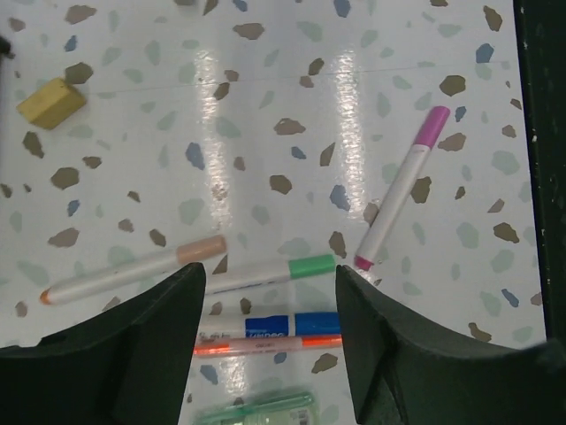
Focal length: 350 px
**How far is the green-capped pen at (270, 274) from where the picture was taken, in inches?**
~9.1 inches

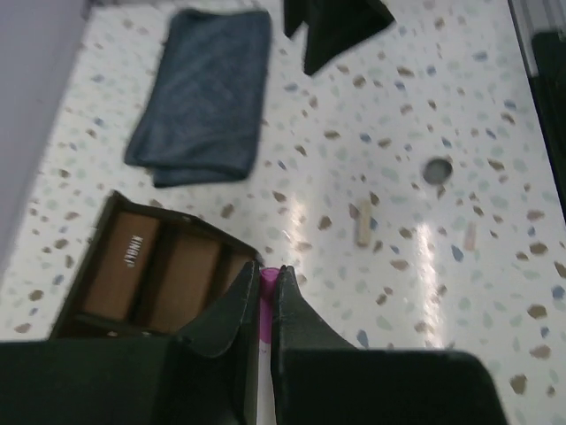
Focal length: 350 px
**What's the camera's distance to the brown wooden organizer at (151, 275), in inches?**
~12.8 inches

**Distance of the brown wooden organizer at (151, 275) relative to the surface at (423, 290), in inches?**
~11.4 inches

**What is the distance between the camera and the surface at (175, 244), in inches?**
~13.6 inches

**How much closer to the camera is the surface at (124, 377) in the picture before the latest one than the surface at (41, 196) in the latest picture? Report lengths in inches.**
17.0 inches

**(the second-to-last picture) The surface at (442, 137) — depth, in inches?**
~9.5 inches

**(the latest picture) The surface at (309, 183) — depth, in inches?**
~17.9 inches

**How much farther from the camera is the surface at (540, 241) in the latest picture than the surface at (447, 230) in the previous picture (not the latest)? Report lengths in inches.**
5.8 inches

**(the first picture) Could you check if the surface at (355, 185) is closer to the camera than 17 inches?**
Yes

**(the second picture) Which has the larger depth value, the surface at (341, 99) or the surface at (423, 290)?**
The surface at (341, 99)

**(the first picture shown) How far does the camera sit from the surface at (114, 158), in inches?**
~9.2 inches

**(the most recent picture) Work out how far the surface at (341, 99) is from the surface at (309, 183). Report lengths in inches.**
~5.5 inches

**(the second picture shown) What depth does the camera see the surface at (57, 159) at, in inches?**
~20.6 inches

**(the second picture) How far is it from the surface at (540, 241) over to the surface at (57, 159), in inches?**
~26.3 inches

